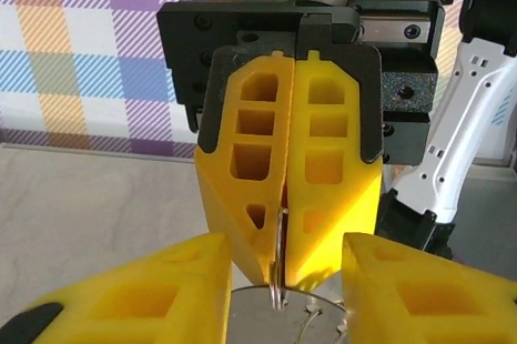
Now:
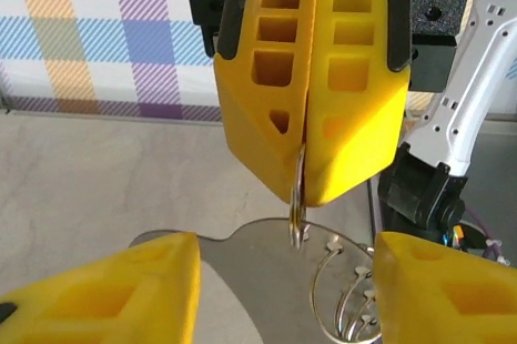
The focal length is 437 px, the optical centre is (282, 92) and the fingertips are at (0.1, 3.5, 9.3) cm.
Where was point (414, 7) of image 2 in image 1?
[388, 87]
